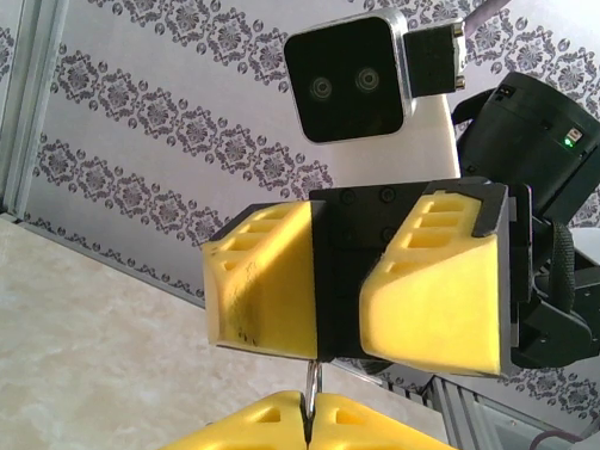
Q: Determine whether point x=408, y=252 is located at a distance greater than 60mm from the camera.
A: Yes
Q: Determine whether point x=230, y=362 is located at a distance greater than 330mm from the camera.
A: Yes
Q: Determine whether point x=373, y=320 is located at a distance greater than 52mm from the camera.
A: Yes
